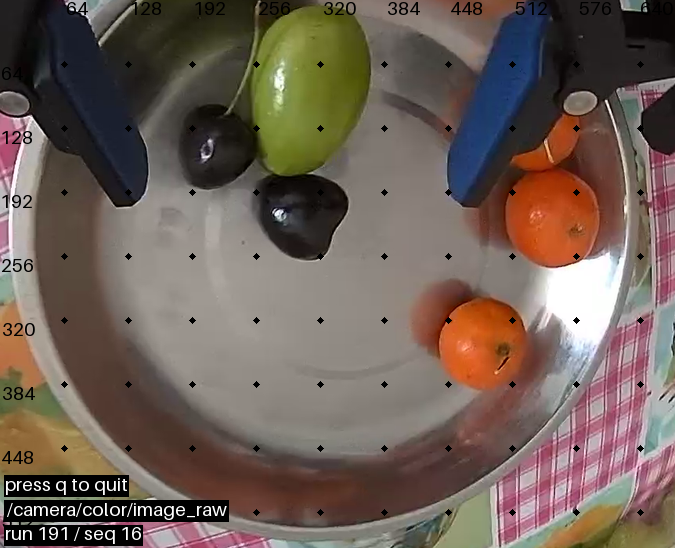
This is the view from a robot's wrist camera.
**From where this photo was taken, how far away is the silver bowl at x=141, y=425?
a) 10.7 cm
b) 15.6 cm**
b

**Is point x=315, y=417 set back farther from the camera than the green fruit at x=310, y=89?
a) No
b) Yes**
b

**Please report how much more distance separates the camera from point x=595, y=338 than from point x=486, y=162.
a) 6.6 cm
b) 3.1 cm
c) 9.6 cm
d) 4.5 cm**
c

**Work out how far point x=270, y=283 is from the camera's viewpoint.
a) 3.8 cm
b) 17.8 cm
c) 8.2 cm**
b

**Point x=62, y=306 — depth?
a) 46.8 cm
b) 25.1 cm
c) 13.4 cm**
c

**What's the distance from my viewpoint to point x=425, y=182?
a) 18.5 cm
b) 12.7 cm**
a

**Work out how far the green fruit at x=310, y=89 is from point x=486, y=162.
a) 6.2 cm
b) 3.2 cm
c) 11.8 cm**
a

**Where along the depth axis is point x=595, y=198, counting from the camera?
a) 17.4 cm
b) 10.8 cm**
a

